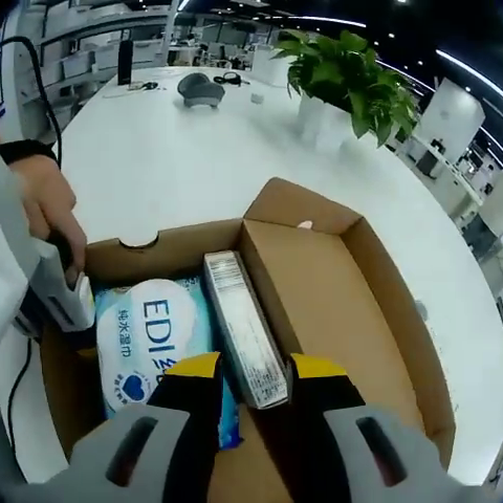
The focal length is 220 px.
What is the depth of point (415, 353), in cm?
16.9
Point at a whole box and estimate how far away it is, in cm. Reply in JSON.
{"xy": [337, 303], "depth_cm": 16.2}
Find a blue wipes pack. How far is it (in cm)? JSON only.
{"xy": [153, 324], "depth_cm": 12.9}
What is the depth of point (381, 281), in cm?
20.9
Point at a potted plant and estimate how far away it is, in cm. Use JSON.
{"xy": [376, 94], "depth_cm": 31.2}
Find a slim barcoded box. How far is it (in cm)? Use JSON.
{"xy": [258, 366], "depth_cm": 12.5}
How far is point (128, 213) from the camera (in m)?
0.247
